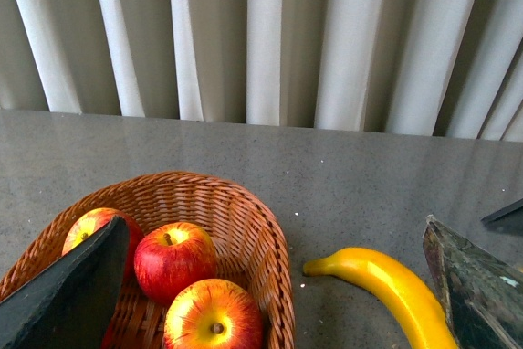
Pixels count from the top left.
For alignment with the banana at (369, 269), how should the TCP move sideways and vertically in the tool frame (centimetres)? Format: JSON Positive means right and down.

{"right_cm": 12.1, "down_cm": 21.1}

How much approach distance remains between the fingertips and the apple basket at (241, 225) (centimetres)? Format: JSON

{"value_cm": 22.4}

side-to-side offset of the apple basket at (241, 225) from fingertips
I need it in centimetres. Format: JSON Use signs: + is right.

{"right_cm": -0.6}

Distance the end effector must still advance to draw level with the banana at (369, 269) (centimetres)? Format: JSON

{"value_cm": 17.9}

